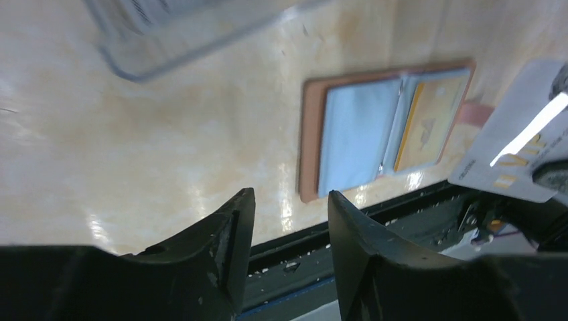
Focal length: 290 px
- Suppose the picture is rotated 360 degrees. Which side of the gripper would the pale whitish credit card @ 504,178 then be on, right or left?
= right
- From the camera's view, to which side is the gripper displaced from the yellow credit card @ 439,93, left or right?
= left
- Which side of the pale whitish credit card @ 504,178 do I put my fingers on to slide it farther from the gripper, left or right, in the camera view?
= left
